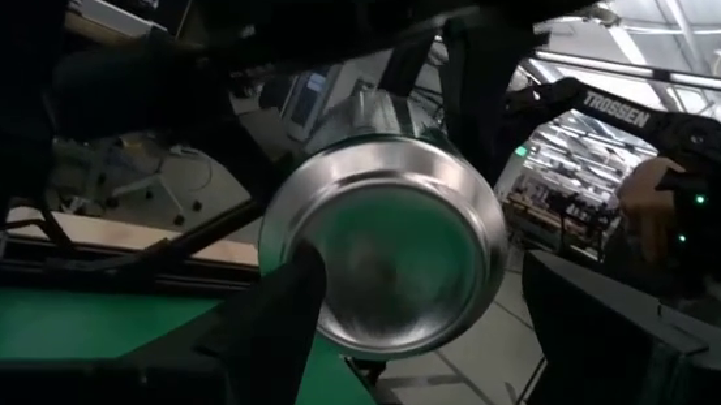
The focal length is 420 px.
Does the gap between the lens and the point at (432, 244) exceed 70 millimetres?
yep
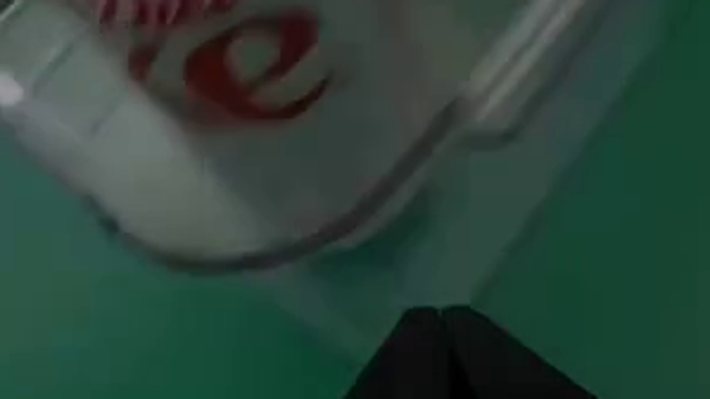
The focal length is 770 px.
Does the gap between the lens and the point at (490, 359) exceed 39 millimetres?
yep
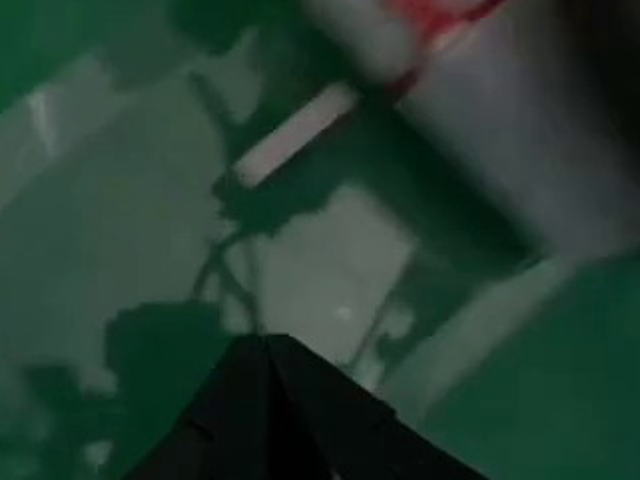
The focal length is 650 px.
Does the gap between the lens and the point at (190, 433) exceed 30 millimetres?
yep
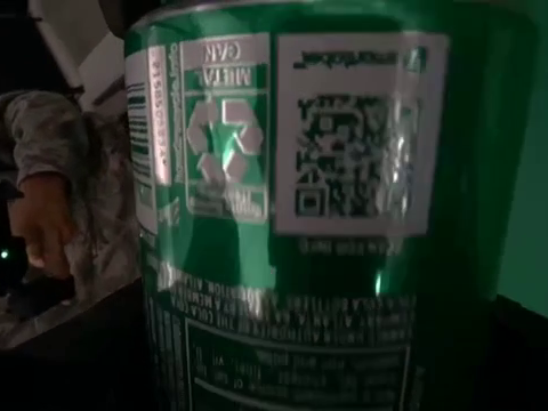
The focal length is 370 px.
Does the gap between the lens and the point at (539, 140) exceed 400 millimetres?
nope
